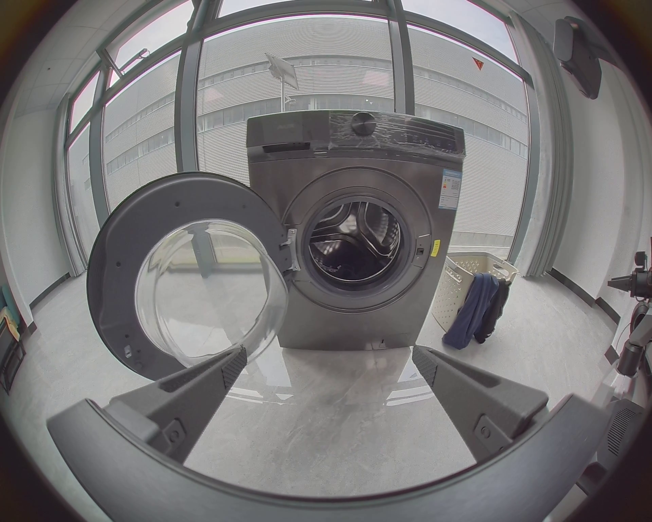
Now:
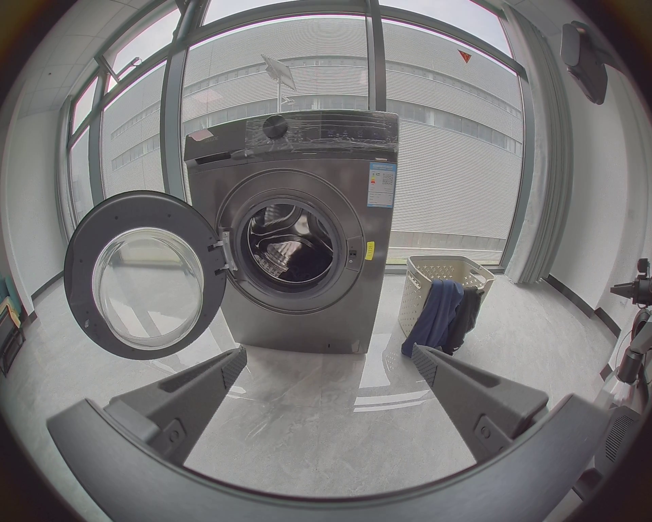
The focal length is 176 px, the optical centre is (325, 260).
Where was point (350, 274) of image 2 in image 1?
[414, 271]
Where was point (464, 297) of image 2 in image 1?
[498, 288]
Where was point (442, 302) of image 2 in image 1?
[482, 293]
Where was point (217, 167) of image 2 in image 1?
[291, 158]
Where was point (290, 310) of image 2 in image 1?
[352, 308]
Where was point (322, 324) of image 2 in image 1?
[380, 320]
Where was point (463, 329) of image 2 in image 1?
[494, 318]
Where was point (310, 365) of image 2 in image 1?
[364, 362]
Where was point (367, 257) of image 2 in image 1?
[432, 254]
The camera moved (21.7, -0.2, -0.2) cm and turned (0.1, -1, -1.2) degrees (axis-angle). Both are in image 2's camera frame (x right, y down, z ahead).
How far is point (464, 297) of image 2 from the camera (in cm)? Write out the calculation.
Same point in image 1: (498, 288)
Lens distortion: too large to triangulate
Depth by eye ~ 54.5 cm
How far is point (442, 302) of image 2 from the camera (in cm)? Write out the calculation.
Same point in image 1: (482, 293)
Lens distortion: too large to triangulate
Depth by eye ~ 53.0 cm
